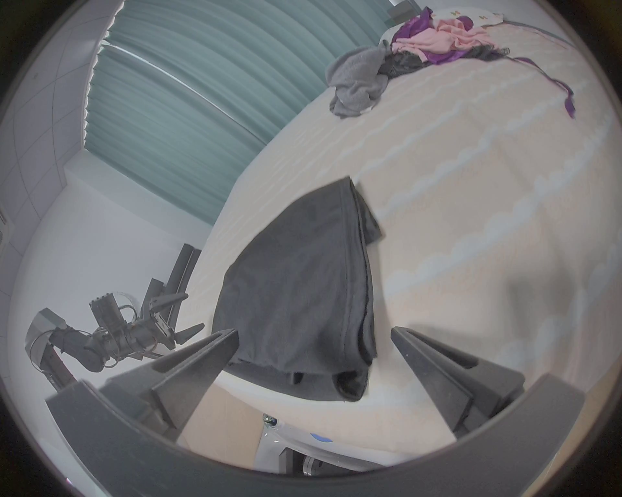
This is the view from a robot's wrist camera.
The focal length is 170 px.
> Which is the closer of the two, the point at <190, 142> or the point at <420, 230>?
point at <420, 230>
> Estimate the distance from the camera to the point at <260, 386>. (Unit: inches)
5.7
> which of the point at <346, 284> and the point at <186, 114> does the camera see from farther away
point at <186, 114>
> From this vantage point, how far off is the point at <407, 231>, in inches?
5.0
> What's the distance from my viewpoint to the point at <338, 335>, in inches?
4.5
